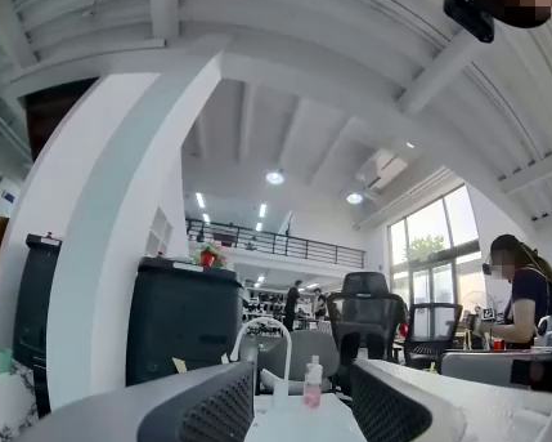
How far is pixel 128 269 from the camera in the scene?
2.178 ft

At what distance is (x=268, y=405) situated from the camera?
0.545 metres

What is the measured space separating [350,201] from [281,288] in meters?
3.869

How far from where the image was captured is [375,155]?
489.9 centimetres

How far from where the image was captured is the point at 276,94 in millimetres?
4685

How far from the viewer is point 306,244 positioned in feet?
22.024

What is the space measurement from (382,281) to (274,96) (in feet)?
16.805

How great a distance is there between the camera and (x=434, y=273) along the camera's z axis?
4094 millimetres

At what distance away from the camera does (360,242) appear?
699.5 centimetres

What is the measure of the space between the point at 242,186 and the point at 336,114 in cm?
362.7

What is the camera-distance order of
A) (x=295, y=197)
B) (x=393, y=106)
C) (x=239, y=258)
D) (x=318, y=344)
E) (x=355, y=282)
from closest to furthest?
(x=318, y=344) < (x=355, y=282) < (x=393, y=106) < (x=239, y=258) < (x=295, y=197)

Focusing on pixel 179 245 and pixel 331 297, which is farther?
pixel 179 245

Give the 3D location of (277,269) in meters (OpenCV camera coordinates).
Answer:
(0.021, 1.616, 6.321)

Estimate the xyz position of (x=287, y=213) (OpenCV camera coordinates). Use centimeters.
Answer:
(40.0, -27.7, 690.9)

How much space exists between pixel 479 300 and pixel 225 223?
7578mm

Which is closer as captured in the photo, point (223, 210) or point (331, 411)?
point (331, 411)

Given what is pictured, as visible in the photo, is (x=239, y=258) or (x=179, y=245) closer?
(x=179, y=245)

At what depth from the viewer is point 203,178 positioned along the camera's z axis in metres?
6.548

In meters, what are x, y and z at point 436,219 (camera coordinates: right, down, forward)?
(4.440, -0.237, 4.384)

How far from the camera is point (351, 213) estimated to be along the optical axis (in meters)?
7.116

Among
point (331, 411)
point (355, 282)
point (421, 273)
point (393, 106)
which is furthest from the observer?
point (421, 273)

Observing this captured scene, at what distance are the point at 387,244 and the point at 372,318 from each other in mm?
5898

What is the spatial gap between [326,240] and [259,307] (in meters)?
3.336
